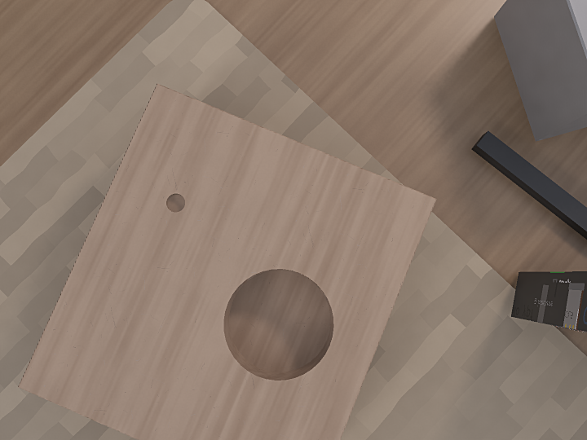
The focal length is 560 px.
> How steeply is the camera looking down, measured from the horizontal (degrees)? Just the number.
84
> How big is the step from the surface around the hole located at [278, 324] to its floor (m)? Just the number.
0.020
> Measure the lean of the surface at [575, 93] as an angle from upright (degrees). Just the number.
0
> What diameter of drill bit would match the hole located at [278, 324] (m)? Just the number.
0.047
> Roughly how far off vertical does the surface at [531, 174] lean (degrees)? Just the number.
90
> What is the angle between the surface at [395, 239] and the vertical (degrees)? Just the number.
90
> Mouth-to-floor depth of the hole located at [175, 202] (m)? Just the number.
0.003
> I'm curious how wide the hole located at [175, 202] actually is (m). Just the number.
0.008
